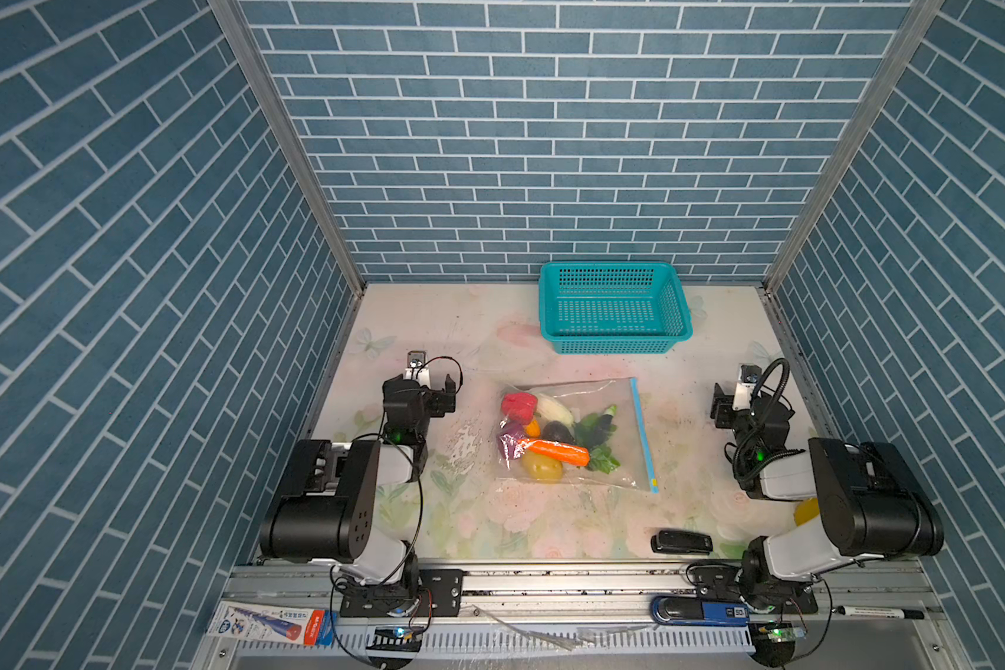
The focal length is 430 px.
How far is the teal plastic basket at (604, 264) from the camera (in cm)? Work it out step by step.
Real span ~ 34.3 cm
Endpoints: (538, 267), (669, 260)
Span in pixels = sqrt((669 - 538)**2 + (267 - 260)**2) = 131 px
Distance from the camera = focal length * real span / span in pixels = 430 * 34.3 / 131 = 112.6 cm
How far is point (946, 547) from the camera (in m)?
0.729
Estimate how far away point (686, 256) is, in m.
1.196
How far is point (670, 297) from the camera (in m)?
1.109
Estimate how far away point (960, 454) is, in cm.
70.3
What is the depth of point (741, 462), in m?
0.744
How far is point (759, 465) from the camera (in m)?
0.677
